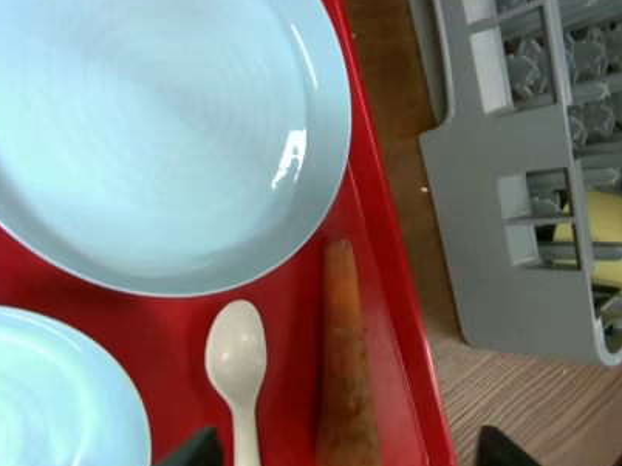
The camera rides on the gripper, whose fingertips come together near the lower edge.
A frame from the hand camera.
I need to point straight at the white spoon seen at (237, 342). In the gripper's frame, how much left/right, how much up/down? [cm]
Shift 5.8 centimeters left and 7.0 centimeters down.
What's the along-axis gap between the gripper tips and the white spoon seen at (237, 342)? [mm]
That'd be 141 millimeters.
